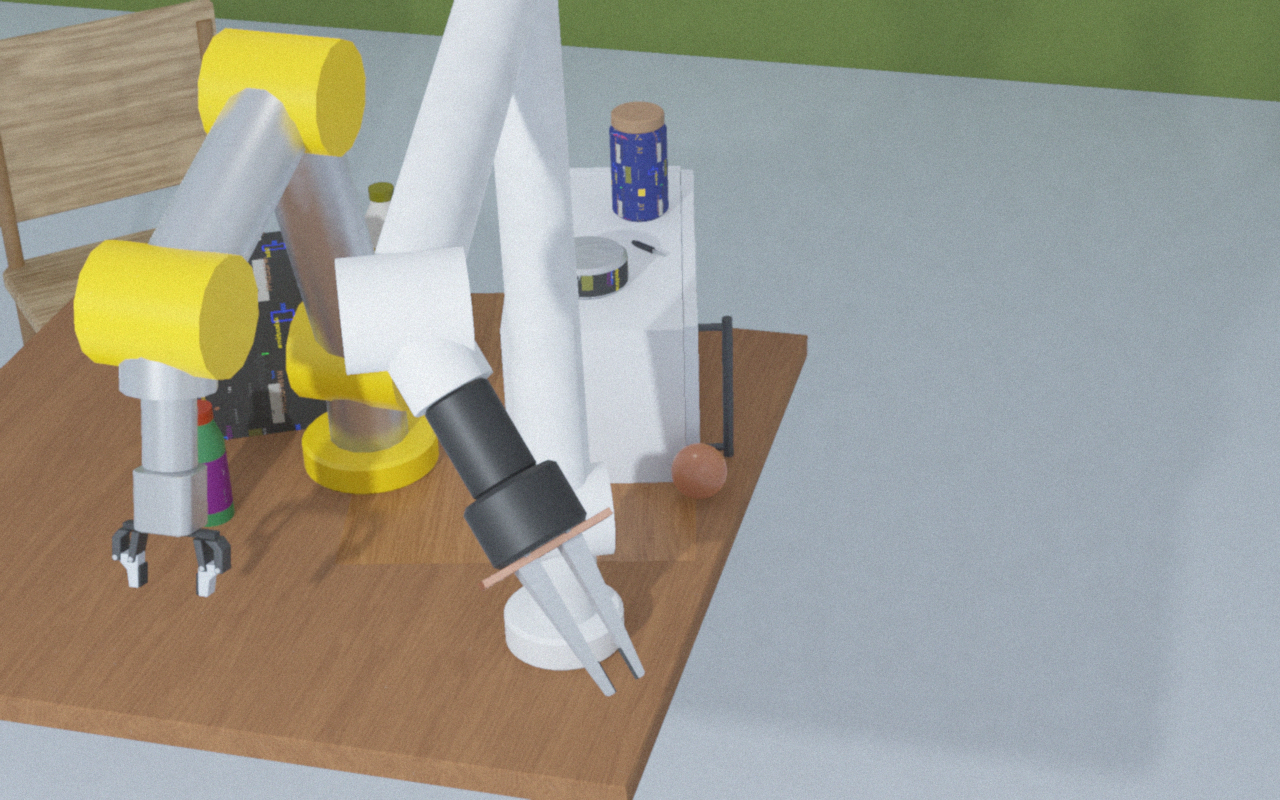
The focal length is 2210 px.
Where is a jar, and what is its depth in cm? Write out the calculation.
Position in the image: (639, 161)
Edges: (636, 102), (641, 221)
Size in the image = sqrt((641 - 636)**2 + (221 - 102)**2) = 119 px
Physical size ~ 12.8 cm
Depth = focal length * physical size / size in the image = 2210 * 12.8 / 119 = 237.7 cm
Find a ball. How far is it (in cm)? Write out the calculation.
Position in the image: (699, 471)
Edges: (671, 471), (726, 471)
Size in the image = 726 - 671 = 55 px
Physical size ~ 5.5 cm
Depth = focal length * physical size / size in the image = 2210 * 5.5 / 55 = 221.0 cm
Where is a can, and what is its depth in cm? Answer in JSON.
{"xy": [600, 267], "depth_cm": 224.6}
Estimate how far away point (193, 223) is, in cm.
189.0
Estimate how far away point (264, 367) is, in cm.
235.6
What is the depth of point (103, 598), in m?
2.138
